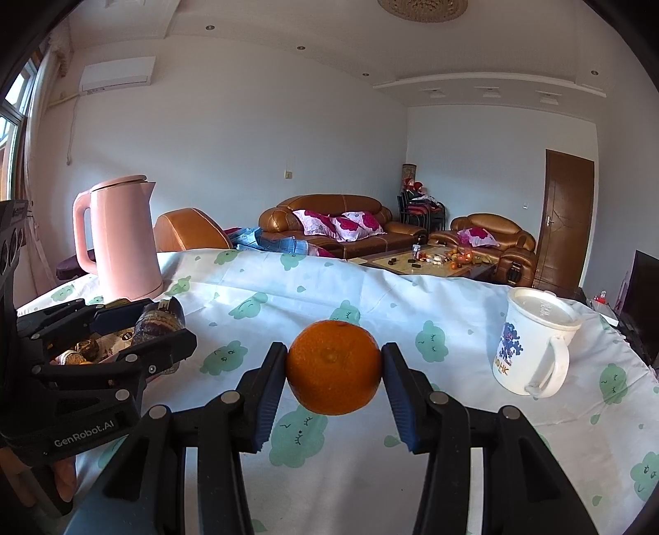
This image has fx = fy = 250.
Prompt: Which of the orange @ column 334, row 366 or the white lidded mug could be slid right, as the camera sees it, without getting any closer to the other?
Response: The white lidded mug

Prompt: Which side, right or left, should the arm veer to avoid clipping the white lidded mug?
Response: Left

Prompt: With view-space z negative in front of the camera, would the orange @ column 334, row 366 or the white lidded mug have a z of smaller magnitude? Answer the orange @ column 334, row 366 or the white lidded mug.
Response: The orange

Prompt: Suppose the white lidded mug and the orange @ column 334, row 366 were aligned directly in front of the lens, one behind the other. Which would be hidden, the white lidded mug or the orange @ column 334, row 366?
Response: The white lidded mug

